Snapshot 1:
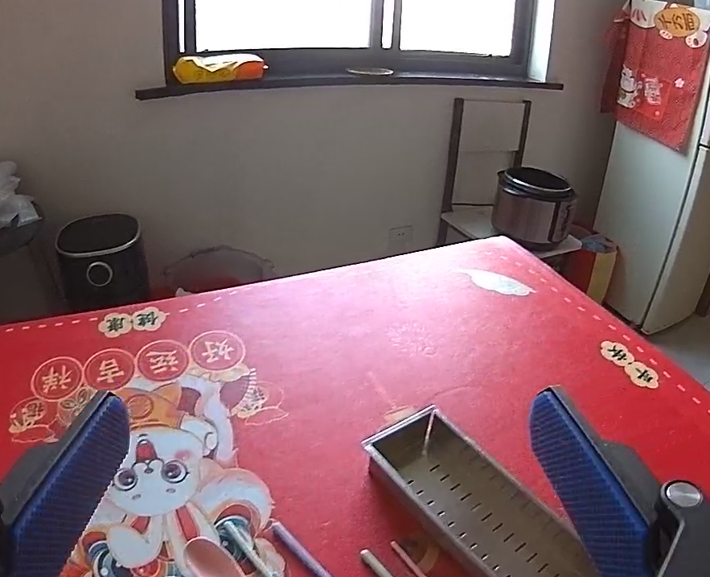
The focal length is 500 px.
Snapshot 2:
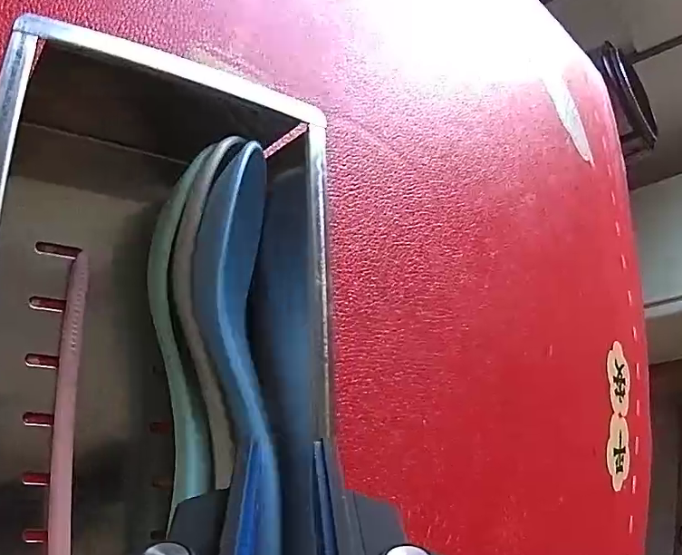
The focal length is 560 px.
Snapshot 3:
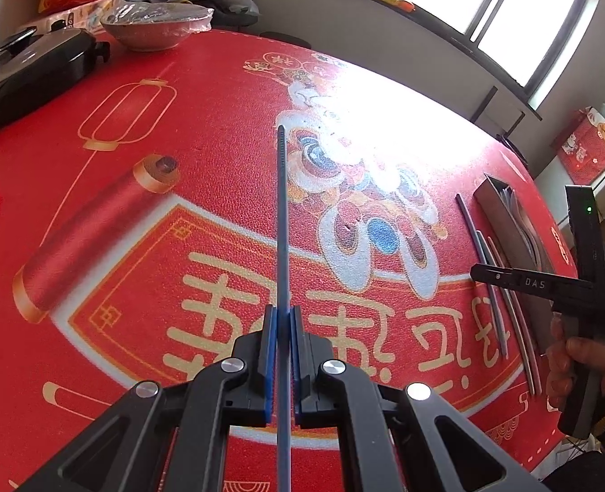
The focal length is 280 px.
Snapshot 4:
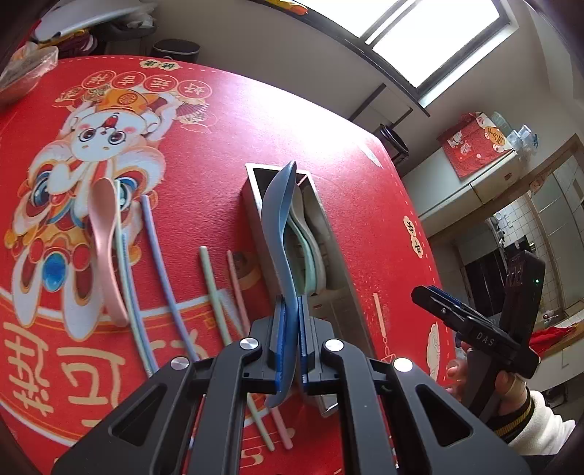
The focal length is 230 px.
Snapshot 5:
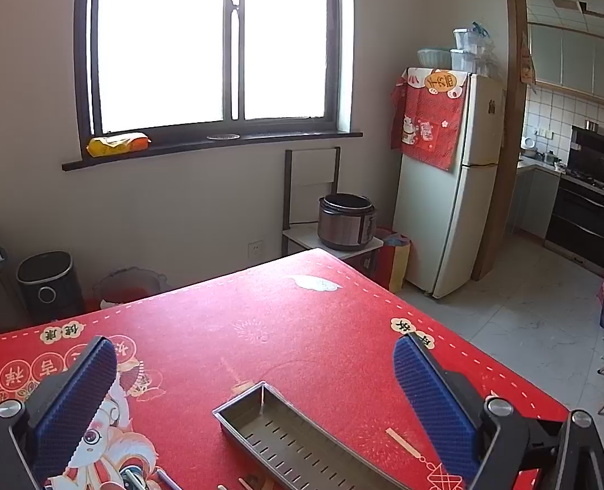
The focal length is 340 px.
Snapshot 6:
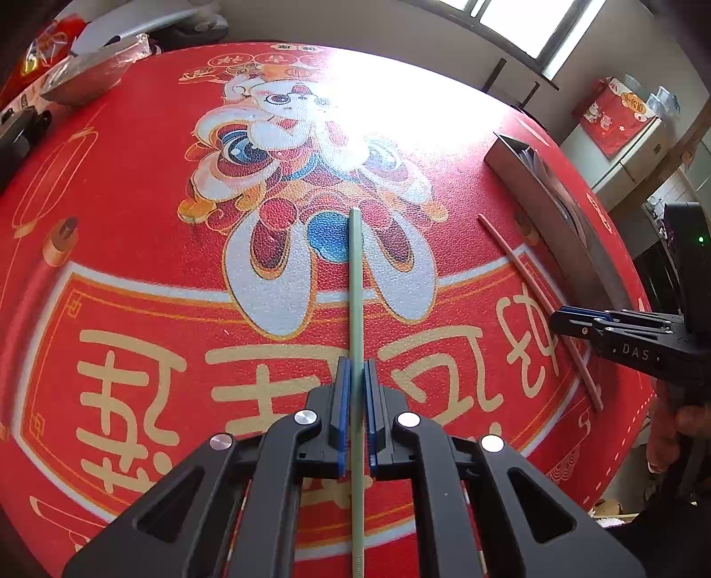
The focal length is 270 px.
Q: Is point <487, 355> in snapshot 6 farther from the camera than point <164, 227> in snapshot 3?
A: no
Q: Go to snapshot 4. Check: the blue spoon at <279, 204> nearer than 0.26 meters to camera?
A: yes
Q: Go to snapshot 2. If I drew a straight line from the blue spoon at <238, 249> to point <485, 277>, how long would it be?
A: 0.2 meters
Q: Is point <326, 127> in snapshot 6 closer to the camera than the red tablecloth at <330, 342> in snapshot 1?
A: yes
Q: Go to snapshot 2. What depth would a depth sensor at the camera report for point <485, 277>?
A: 0.3 meters
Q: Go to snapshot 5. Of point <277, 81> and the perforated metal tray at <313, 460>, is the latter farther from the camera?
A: no
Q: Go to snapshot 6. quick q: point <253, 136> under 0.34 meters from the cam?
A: yes
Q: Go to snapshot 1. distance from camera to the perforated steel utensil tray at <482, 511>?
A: 0.4 meters
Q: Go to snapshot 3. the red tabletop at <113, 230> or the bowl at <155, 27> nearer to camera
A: the red tabletop
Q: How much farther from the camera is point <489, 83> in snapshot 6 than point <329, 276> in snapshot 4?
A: 0.8 meters
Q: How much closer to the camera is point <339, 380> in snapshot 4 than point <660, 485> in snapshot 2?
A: 2.4 meters
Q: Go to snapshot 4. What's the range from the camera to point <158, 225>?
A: 0.2 meters
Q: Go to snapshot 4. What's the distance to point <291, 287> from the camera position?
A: 0.1 meters
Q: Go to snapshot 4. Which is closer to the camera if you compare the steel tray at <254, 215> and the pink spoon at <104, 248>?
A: the pink spoon
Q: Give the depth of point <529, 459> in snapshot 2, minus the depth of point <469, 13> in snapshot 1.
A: -1.3 meters
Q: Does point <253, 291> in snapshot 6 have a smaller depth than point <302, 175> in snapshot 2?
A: yes
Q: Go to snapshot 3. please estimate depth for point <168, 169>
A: 0.2 meters
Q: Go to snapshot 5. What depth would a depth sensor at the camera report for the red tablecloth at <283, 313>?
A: 0.7 meters
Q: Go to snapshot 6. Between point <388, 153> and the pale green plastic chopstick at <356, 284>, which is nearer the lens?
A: the pale green plastic chopstick at <356, 284>
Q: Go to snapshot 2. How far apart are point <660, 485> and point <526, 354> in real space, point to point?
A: 3.0 meters
